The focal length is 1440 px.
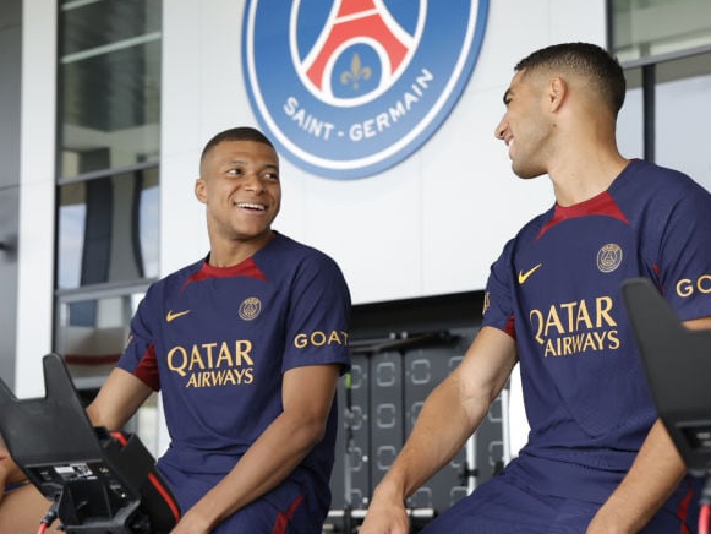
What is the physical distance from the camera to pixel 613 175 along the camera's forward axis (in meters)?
2.36

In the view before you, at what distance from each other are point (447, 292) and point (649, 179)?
16.9 feet

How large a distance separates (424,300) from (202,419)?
4.83m

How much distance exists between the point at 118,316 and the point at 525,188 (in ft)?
10.2

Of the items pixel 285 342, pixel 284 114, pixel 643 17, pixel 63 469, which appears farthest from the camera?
pixel 284 114

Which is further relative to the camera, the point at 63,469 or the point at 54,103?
the point at 54,103

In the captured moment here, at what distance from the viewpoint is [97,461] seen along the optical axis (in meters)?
1.84

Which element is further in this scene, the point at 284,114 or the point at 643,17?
the point at 284,114

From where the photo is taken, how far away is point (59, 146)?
944 cm

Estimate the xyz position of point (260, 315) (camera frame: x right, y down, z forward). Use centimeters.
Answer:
(-19, 10, 288)

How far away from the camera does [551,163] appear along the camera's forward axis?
241 centimetres

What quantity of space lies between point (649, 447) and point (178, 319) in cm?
127

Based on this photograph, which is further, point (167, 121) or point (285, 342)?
point (167, 121)

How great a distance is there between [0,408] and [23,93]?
8.01 meters

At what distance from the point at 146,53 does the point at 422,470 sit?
7160mm

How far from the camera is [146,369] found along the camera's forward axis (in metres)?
3.12

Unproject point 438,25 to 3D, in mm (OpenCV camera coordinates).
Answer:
(435, -1263, 7496)

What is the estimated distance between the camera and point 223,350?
2904 mm

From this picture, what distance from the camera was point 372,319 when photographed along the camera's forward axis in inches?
314

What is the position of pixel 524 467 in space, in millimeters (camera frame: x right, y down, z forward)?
(271, 322, 2300)

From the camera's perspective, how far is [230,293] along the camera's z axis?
2.96 metres

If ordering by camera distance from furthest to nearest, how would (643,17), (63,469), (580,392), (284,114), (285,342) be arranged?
(284,114) → (643,17) → (285,342) → (580,392) → (63,469)

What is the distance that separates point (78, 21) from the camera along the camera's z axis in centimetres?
954
